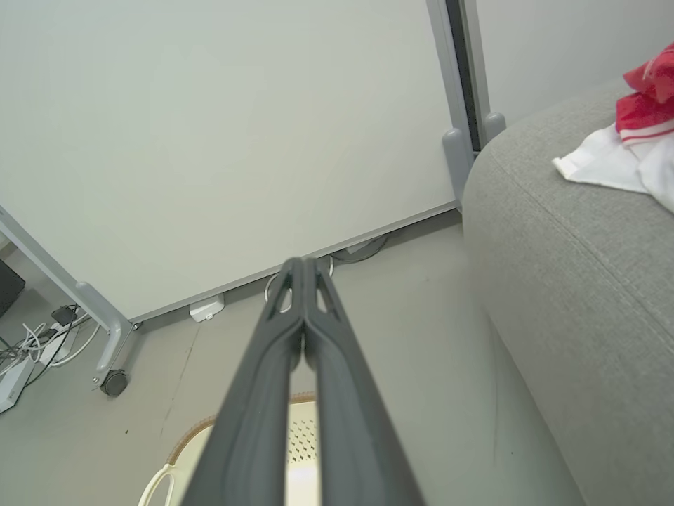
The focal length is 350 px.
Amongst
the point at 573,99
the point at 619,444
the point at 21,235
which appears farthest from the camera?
the point at 21,235

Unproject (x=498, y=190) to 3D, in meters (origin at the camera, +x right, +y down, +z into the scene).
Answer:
(0.167, -0.066, 0.374)

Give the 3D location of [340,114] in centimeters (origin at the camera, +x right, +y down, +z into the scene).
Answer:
(0.6, -26.7, 66.2)

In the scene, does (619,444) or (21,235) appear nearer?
(619,444)

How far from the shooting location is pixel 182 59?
575mm

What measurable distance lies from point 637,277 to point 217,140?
659 mm

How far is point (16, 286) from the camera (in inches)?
71.68

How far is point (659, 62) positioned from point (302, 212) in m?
0.623

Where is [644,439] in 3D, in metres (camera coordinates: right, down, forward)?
(0.174, 0.106, 0.200)

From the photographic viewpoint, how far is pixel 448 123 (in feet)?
2.283

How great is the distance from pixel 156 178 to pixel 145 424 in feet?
1.787

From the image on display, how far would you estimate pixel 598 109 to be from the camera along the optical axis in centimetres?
34.8

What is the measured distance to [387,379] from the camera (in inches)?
24.34

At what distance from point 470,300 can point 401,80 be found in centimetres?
43.2

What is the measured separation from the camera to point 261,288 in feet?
3.150

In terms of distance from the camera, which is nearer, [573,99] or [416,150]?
[573,99]

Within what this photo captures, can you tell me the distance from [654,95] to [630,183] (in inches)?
2.80

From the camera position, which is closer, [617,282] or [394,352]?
[617,282]

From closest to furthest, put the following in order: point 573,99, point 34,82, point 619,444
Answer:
point 619,444 → point 573,99 → point 34,82

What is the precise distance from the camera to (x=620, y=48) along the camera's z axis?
2.092 feet

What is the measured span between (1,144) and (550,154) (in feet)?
3.063

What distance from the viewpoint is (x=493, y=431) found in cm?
50.2

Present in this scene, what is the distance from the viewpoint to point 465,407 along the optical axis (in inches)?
21.32
